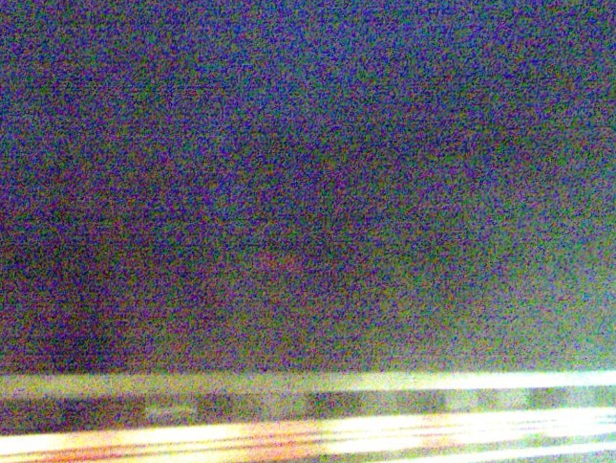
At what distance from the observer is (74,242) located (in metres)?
30.6

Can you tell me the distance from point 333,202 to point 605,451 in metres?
18.3

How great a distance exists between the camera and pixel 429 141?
80.6 feet

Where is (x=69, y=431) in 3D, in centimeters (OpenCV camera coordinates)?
(-167, 135, 641)

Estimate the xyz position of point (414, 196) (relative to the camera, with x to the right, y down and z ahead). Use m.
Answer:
(2.78, -0.87, 27.02)

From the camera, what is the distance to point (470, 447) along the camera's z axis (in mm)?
10418

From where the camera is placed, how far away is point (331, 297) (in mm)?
30781

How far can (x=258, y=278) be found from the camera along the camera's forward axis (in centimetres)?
2850

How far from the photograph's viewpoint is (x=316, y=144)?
98.0 ft

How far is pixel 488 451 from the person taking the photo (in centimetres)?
1052

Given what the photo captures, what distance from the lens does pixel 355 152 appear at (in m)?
26.6

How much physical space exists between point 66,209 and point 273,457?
88.0ft

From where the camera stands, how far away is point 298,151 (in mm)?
30987

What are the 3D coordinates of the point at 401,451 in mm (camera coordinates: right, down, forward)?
(1052, 2447, 11058)
